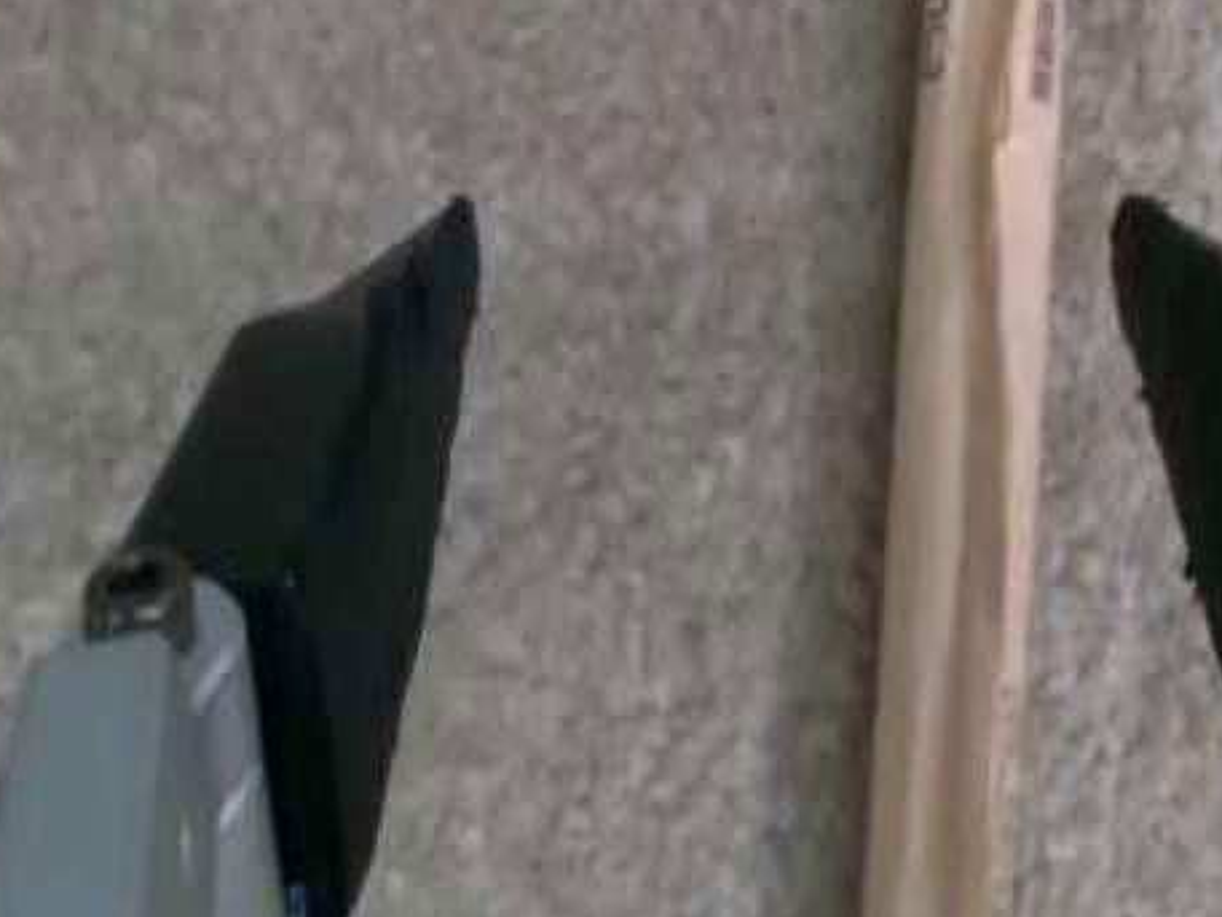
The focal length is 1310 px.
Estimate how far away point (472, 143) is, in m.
0.140
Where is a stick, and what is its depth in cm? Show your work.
Pixel: (982, 191)
Edge pixels: (906, 243), (1048, 252)
Size in pixels = √((1048 - 906)² + (252 - 243)²) = 142 px
True size ≈ 1.5 cm
Distance = focal length · true size / size in pixels = 1310 · 1.5 / 142 = 13.8 cm
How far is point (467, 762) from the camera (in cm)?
13.0
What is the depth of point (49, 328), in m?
0.129
